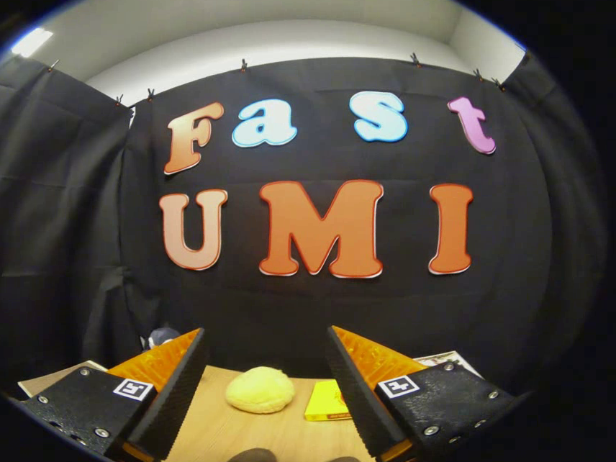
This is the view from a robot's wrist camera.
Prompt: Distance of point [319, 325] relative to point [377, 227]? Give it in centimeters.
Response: 38.1 cm

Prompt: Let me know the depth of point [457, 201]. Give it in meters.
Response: 0.640 m

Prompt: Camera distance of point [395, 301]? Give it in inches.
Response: 25.5 in

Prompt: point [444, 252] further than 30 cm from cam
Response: Yes

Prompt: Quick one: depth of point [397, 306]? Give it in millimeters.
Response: 646 mm

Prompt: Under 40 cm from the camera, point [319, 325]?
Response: No

